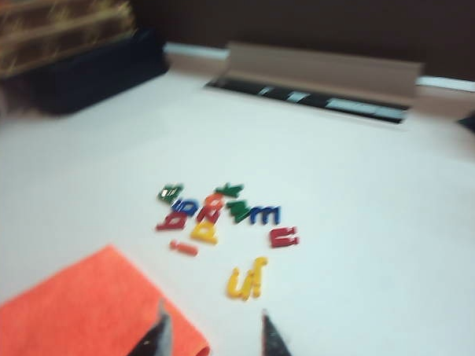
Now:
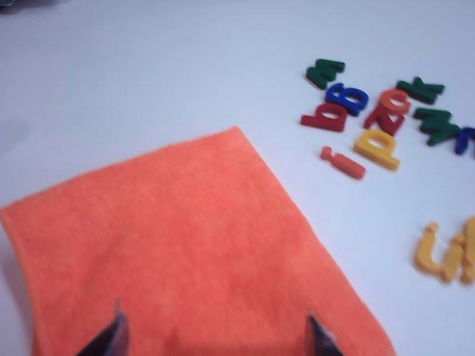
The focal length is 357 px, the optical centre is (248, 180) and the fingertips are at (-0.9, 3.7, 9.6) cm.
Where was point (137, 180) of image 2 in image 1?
[41, 297]
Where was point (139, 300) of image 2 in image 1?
out of view
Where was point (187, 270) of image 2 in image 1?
[82, 341]
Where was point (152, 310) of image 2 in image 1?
out of view
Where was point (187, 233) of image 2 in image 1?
[80, 320]
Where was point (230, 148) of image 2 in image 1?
[105, 260]
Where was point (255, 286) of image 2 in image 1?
[126, 338]
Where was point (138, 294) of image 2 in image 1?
out of view
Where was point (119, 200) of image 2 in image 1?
[31, 312]
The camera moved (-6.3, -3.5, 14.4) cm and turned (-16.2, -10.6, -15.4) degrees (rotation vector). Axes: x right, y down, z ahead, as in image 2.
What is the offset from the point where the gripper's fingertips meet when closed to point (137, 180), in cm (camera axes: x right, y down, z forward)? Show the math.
Match in image 1: (41, 297)
Lens distortion: small
With the camera's turn undone = (41, 297) rotated by (16.2, 10.6, 15.4) degrees = (118, 144)
Shift in y = 144 - 180 = -36 px
Pixels from centre = 144 - 180 = -36 px
Depth = (focal length * move down - pixels from centre * move ahead) / shift = (357 * (-3.5) - (-36) * 14.4) / (-36) = (-1249.5 - (-518.4)) / (-36) = -731.1 / (-36) = 20.3 cm
Right of the camera = (x - centre x) * depth / focal length = (137 - 248) * 20.3 / 357 = -6.3 cm
Down from the camera = (y - centre y) * depth / focal length = (180 - 180) * 20.3 / 357 = 0.0 cm
Offset = (right, down, depth) - fingertips = (-6.3, 0.0, 20.3) - (-0.9, 3.7, 9.6) = (-5.4, -3.7, 10.7) cm
Between the fingers? no
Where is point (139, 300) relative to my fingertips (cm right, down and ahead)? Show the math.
Match in image 1: out of view, so can't triangulate
Estimated depth ~ 16.8 cm
Right of the camera = (x - centre x) * depth / focal length = (139 - 248) * 16.8 / 357 = -5.1 cm
Down from the camera = (y - centre y) * depth / focal length = (300 - 180) * 16.8 / 357 = 5.6 cm
Offset = (right, down, depth) - fingertips = (-5.1, 5.6, 16.8) - (-0.9, 3.7, 9.6) = (-4.2, 1.9, 7.2) cm
Between the fingers? no
